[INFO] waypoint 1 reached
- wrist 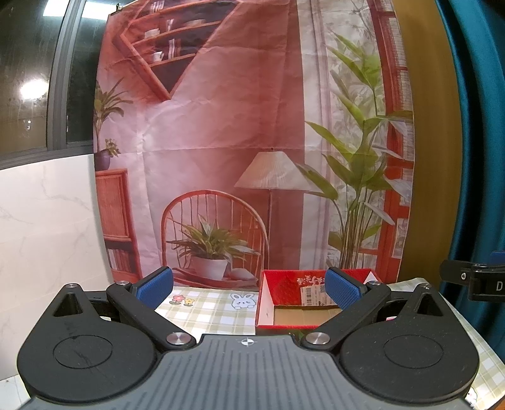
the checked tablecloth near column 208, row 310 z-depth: 60.0 centimeters.
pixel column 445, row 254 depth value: 65.8 centimeters.
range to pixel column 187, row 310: 59.7 centimeters.
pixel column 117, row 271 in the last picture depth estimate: 90.7 centimeters.
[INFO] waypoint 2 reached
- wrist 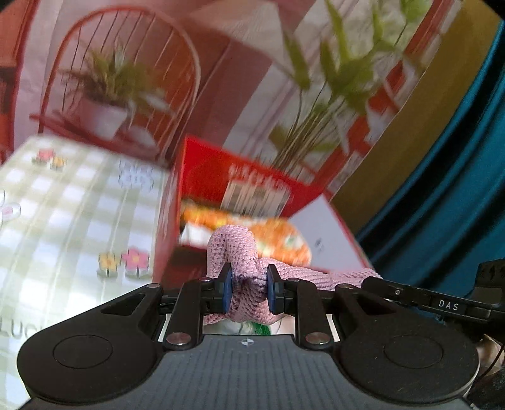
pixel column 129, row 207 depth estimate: 34.3 centimeters.
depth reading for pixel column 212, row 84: 46.3 centimeters.
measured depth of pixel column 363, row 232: 83.5 centimeters.
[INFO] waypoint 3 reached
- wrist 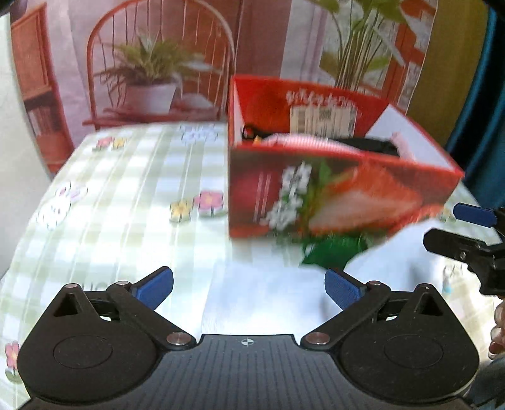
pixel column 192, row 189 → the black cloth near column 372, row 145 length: 28.0 centimeters.
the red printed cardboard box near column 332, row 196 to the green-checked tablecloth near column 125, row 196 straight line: 27.1 centimeters.
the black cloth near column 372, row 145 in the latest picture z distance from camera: 31.3 centimeters.
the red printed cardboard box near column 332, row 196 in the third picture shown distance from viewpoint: 22.0 centimeters.
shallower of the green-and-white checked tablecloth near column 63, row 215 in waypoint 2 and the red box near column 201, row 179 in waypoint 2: The green-and-white checked tablecloth.
